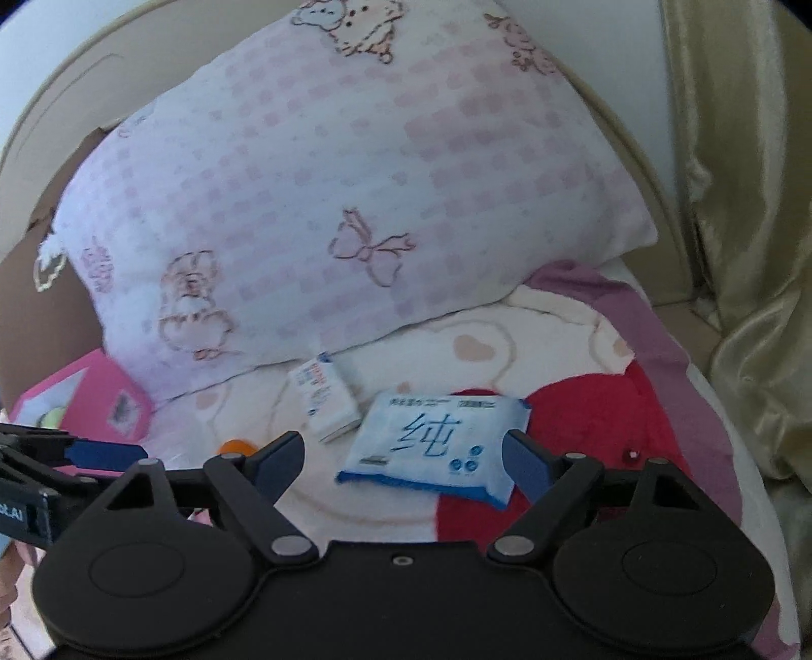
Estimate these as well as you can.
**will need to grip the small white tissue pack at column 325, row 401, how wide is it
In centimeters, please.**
I'd put it at 4.1 centimeters.

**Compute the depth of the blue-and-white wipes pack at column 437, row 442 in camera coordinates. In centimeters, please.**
Estimated at 24.2 centimeters.

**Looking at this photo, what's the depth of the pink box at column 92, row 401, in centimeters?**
Around 30.0 centimeters.

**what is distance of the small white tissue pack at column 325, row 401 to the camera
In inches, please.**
Roughly 11.8 inches from the viewpoint.

